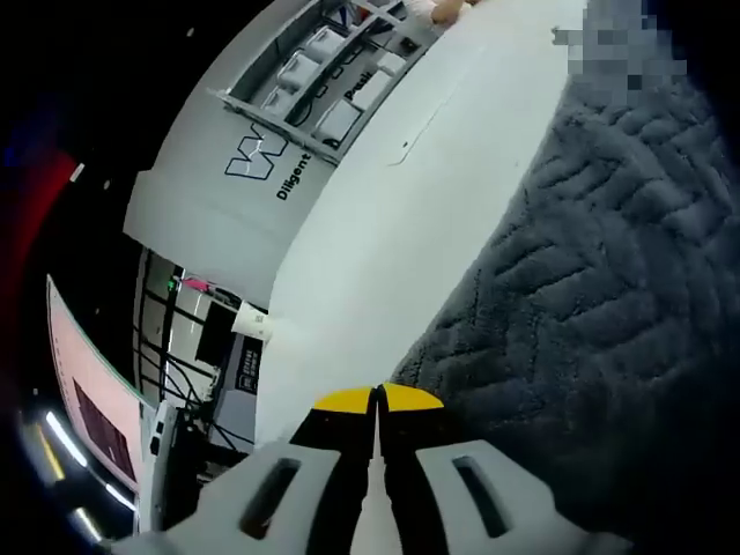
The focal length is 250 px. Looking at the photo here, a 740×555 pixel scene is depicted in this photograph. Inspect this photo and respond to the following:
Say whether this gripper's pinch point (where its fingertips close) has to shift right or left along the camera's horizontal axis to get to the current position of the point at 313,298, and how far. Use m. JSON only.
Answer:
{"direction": "left", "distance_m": 0.080}

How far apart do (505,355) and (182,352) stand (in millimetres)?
4329

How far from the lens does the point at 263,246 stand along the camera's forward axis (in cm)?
235.2

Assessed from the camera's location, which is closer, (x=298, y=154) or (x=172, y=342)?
(x=298, y=154)

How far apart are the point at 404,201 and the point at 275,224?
7.942ft

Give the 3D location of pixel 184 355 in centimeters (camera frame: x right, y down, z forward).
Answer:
(-304.4, 124.7, 288.4)

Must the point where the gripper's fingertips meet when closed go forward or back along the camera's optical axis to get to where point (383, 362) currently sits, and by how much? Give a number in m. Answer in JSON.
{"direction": "forward", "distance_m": 0.022}

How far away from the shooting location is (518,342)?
0.254ft

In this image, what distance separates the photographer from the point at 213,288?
2.077 m

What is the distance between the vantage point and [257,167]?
2.106 metres

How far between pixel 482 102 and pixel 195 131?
112.67 inches

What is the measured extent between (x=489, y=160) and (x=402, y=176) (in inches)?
4.97

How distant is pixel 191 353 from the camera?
114.72 inches

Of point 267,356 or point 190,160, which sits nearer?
point 267,356

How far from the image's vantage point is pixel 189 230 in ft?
6.537

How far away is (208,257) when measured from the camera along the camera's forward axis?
213.2cm

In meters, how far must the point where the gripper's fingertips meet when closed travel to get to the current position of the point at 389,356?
0.024

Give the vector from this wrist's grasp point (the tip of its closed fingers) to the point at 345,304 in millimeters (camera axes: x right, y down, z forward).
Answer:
(-26, -25, 105)

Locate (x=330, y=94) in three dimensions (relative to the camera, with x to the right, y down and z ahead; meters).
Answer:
(-0.474, -1.928, 2.022)

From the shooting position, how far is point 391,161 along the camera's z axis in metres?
0.312

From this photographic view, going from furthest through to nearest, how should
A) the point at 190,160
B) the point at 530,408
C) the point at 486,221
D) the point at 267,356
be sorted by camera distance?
the point at 190,160, the point at 267,356, the point at 486,221, the point at 530,408

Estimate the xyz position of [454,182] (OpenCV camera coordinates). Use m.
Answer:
(0.059, -0.070, 0.164)

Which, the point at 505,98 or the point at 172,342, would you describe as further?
the point at 172,342

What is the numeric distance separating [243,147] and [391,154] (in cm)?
243.1

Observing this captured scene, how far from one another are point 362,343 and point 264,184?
251.2cm

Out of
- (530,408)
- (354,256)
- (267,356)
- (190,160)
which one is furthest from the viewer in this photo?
(190,160)

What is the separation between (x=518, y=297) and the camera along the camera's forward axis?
0.282ft
